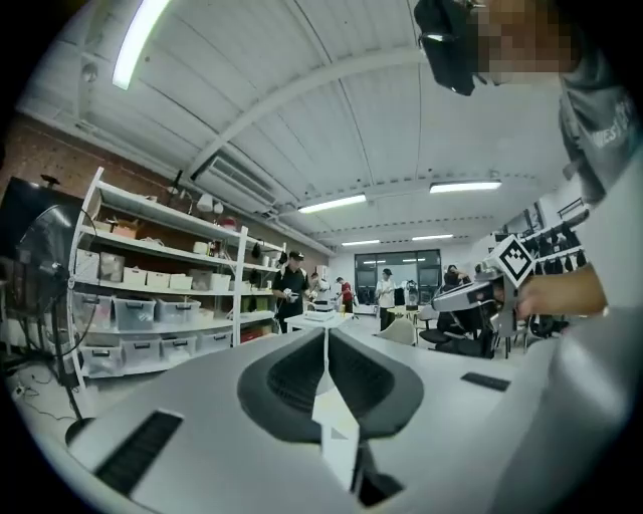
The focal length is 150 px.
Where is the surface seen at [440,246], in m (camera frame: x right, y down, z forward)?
(4.504, -0.447, 5.253)

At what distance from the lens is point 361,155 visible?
6.227 ft

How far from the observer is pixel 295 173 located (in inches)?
89.92

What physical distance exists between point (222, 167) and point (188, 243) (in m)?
1.249

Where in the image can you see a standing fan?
(45, 261)

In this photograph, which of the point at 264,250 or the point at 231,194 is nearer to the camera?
the point at 231,194

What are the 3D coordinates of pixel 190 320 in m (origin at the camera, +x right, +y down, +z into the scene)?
(-1.586, 0.733, 1.336)

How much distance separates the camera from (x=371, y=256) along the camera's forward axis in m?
6.042

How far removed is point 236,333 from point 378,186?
3312 millimetres

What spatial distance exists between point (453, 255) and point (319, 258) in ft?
17.676

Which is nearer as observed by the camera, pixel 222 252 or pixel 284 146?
pixel 284 146

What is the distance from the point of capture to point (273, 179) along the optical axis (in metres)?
2.215

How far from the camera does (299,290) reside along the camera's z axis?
2235mm

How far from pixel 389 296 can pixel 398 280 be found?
9.227ft

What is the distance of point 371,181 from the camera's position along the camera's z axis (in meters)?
2.435

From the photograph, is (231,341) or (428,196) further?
(428,196)

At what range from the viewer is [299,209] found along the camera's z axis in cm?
271.9

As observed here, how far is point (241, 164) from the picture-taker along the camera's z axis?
190.3 cm
